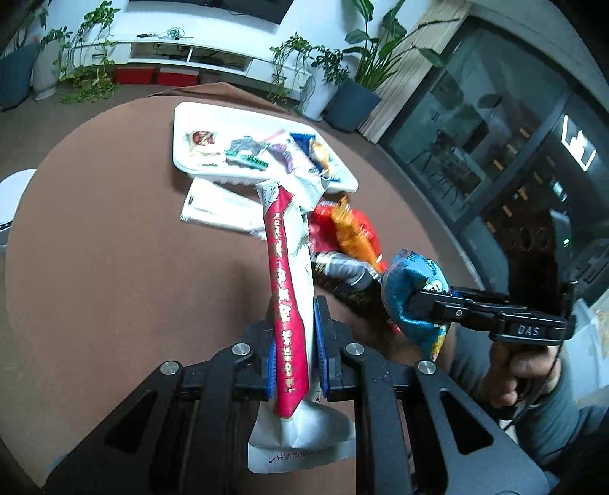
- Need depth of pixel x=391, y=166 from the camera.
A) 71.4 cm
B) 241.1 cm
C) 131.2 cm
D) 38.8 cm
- B
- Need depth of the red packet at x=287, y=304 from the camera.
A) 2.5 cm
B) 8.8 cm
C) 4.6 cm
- B
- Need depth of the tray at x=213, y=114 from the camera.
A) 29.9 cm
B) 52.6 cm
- A
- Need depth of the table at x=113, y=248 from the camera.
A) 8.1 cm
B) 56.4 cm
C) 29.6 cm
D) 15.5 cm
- D
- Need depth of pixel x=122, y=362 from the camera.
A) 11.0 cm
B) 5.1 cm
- A
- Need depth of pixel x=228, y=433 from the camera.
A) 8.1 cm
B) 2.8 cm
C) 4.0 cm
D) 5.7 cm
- C
